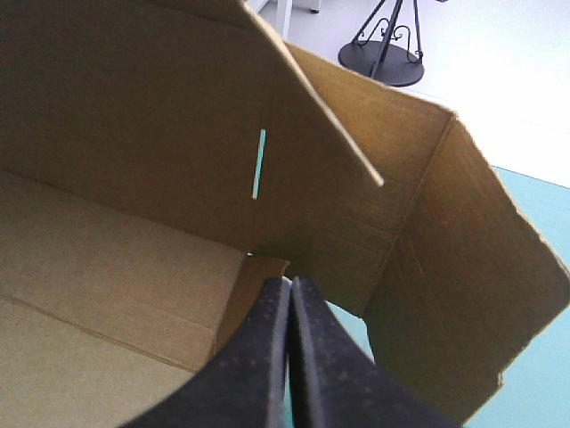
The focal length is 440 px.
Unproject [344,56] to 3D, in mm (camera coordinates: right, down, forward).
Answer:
(336, -764, 2469)

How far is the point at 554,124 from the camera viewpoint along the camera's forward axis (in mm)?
2197

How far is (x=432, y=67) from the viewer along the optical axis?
2.453 m

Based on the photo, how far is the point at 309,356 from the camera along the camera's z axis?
0.265ft

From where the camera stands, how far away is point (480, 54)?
260.2 cm

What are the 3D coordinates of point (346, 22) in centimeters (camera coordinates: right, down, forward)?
(39.6, -107.6, 279.2)

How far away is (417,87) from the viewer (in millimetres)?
2293

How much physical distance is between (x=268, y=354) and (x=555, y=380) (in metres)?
0.466

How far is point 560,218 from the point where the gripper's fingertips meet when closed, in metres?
0.596

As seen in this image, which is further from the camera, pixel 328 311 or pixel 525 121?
pixel 525 121

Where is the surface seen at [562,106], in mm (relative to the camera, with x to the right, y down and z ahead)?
(1454, -453, 2322)

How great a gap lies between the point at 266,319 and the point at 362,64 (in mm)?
2484

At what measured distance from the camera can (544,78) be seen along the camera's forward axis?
98.46 inches

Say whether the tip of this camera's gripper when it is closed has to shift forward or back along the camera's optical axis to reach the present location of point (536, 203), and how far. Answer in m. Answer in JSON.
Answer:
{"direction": "forward", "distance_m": 0.485}

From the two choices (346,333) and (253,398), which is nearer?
(253,398)

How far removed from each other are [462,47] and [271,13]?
1163mm

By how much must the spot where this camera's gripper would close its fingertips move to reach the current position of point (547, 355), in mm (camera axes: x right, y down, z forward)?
(264, 132, 326)

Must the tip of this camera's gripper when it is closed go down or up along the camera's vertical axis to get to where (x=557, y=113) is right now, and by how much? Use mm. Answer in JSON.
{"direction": "up", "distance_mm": 438}

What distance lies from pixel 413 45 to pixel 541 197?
219.2 cm

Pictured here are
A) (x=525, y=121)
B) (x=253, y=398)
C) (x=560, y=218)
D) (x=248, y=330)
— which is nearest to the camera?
(x=253, y=398)

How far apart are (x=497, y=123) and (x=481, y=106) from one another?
0.139m

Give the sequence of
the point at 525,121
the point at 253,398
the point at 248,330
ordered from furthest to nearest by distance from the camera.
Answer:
the point at 525,121
the point at 248,330
the point at 253,398

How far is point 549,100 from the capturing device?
234.8 centimetres

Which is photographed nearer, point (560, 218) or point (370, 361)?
point (370, 361)

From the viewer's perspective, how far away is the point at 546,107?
2299 mm

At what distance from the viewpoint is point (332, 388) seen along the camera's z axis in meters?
0.070

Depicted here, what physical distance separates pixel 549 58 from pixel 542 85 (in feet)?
1.108
